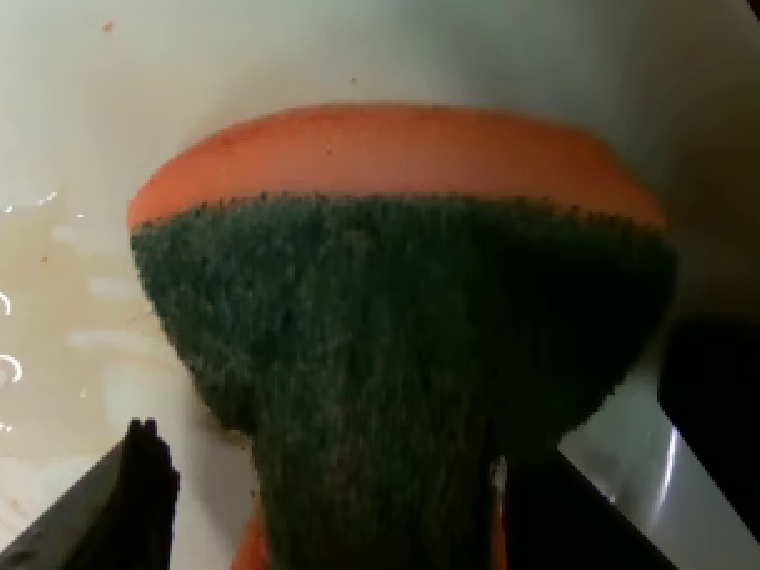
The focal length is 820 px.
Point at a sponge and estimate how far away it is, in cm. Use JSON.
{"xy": [406, 261], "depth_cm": 7.0}
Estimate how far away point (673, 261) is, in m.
0.076
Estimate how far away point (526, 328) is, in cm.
7.3
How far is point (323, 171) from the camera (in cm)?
7.7
